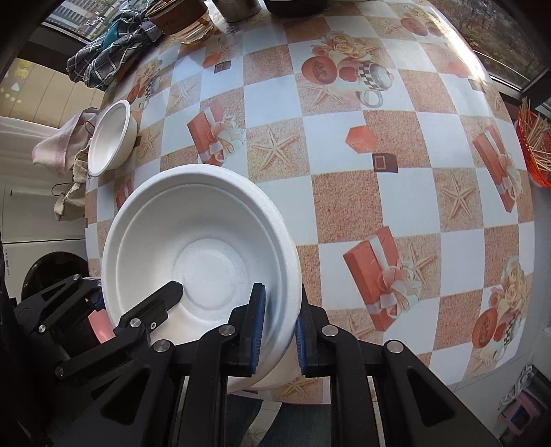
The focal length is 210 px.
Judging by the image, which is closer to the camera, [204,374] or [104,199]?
[204,374]

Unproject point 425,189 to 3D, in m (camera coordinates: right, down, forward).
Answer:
(0.134, -0.042, 0.156)

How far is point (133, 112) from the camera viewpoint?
0.25 metres

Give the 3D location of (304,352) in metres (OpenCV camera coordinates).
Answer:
(0.009, 0.041, 0.067)

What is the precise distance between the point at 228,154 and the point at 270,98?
76 mm

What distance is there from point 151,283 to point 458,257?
0.872ft

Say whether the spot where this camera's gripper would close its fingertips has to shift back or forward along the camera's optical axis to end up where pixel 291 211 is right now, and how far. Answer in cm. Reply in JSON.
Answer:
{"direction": "forward", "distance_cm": 6.1}

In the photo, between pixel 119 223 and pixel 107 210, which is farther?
pixel 107 210

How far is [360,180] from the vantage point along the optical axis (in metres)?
0.17

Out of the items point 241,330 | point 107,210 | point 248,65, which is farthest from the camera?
point 107,210

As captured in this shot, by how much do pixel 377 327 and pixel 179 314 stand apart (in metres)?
0.17

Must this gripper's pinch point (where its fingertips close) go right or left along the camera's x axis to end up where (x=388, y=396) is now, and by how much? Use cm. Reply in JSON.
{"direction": "right", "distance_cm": 3.5}

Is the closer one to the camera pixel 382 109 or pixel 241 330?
pixel 241 330

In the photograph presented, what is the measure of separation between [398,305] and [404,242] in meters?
0.06

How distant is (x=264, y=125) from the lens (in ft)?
0.64

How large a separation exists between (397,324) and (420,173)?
14.4cm

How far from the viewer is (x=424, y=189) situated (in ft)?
0.51

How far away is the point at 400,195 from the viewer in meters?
0.16

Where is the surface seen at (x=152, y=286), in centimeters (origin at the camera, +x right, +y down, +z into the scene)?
(-9.2, 3.8, 13.5)

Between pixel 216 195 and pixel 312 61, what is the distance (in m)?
0.20

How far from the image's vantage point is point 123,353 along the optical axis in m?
0.08

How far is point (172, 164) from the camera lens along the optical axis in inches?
8.87

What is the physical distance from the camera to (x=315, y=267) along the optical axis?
18.6cm

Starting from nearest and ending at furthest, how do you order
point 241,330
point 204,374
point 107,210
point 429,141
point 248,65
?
point 204,374, point 241,330, point 429,141, point 248,65, point 107,210

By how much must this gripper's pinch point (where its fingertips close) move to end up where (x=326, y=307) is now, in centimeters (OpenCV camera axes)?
(4.4, 3.0, 5.6)

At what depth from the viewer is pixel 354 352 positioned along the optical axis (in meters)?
0.06

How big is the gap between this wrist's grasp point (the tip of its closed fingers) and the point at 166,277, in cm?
8.4
